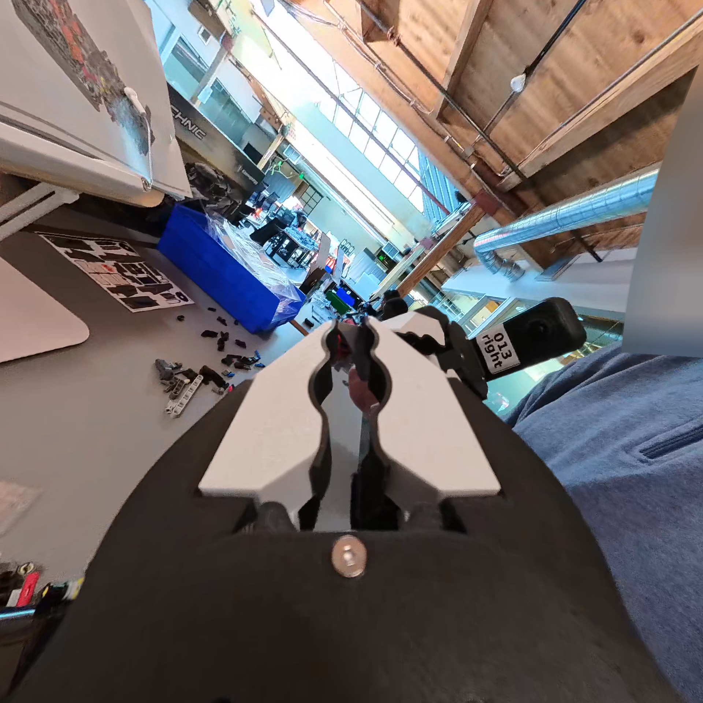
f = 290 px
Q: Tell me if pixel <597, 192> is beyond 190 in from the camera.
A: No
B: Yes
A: A
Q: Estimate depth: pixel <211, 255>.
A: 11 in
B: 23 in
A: B
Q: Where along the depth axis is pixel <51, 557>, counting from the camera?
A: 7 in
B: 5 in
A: A
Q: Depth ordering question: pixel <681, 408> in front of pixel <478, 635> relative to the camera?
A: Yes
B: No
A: B
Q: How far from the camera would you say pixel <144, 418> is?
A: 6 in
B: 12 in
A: B
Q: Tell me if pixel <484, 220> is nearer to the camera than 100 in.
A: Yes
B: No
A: B
